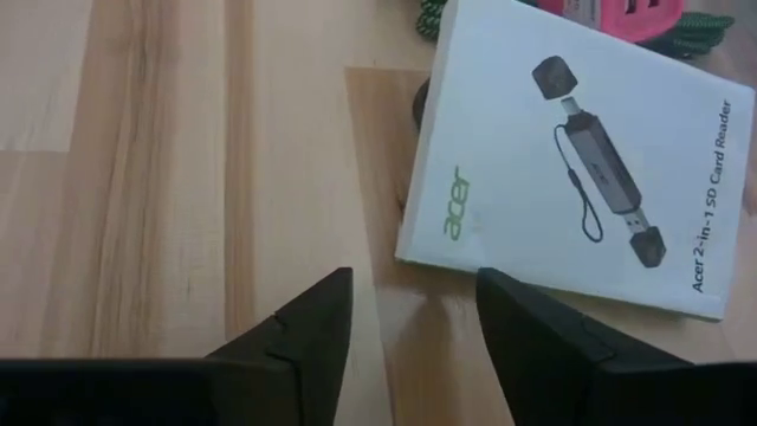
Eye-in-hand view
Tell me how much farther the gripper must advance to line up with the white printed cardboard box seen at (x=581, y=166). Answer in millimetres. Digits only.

21

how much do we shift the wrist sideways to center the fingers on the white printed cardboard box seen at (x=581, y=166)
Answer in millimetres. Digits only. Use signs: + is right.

51

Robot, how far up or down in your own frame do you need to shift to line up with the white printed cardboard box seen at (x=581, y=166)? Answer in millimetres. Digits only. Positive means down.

-28

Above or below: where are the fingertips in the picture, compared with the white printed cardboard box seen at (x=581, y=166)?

below

